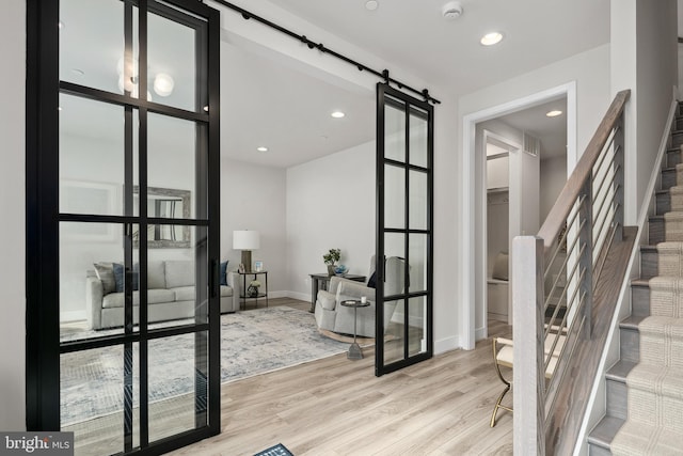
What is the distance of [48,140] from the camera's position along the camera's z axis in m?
1.61

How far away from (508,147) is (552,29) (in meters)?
2.36

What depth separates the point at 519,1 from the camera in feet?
7.65

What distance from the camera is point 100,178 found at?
5.81ft

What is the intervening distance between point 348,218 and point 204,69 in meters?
4.34

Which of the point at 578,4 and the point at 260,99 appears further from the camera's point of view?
the point at 260,99

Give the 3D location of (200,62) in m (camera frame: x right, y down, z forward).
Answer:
(-0.84, -0.98, 2.10)

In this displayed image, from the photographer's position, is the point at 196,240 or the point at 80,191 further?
the point at 196,240

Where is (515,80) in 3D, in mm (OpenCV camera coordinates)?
(1677, -1415, 3410)

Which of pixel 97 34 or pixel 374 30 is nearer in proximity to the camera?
pixel 97 34

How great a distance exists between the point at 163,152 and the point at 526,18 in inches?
102

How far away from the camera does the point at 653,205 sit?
2.17 m

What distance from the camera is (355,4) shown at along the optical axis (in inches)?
93.0

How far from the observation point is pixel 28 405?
1.53 meters

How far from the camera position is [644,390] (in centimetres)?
140

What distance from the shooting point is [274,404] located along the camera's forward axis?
8.40ft

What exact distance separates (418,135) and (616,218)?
1.90 m

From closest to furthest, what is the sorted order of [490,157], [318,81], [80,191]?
[80,191] → [318,81] → [490,157]

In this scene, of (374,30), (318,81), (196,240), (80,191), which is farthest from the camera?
(318,81)

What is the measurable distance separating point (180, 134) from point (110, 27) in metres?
0.59

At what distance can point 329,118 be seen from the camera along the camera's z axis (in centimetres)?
458

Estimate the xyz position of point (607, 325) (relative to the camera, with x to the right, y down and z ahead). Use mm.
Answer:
(1183, 431, 1576)

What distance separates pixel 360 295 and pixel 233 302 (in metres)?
2.66
